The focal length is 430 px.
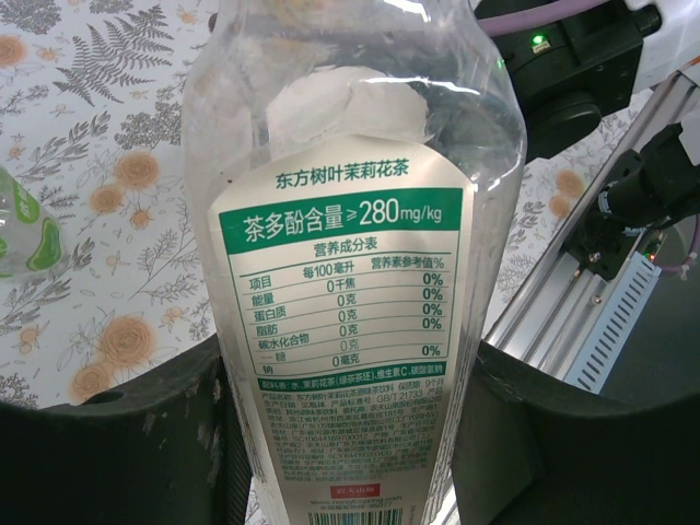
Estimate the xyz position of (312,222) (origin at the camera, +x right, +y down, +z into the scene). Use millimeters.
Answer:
(-5, -7, 69)

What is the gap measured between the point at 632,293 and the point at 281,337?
55.5cm

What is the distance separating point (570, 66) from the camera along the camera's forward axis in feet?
0.639

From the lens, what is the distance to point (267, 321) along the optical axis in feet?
0.250

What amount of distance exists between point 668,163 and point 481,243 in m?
0.468

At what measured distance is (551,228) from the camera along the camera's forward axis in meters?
0.513

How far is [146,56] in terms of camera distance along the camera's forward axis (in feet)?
1.564

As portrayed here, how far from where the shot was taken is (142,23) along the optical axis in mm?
490

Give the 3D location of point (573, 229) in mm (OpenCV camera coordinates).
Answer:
(275, -41, 514)

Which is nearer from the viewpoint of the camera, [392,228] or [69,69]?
[392,228]

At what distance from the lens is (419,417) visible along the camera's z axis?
9.2cm

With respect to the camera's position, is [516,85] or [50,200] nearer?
[516,85]

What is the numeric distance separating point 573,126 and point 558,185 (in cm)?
36.8

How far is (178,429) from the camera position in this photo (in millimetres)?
72

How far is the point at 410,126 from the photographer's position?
0.067 m

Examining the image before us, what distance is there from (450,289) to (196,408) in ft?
0.171
